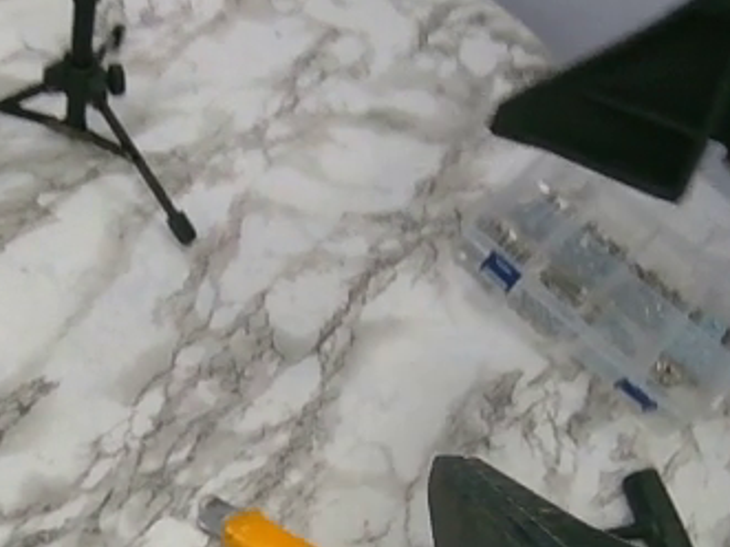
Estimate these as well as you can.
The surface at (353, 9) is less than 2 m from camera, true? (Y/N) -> Y.
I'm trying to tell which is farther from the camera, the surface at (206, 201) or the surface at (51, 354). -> The surface at (206, 201).
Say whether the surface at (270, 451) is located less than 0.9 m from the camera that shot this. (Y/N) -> Y.
